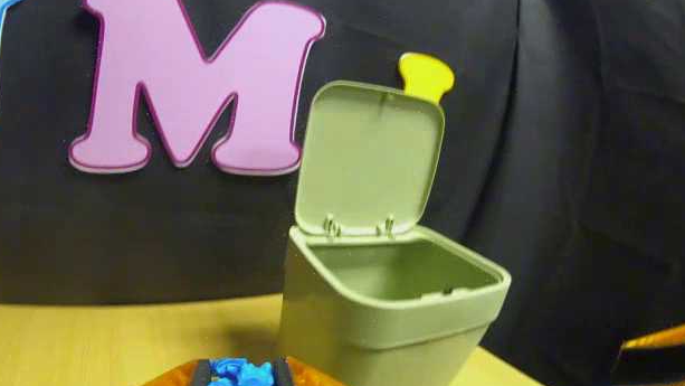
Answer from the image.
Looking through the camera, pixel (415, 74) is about 66 centimetres away.
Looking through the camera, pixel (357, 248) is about 47 centimetres away.
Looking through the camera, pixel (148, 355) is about 44 centimetres away.
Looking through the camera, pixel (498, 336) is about 84 centimetres away.
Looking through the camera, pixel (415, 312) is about 27 centimetres away.
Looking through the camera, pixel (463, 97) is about 79 centimetres away.
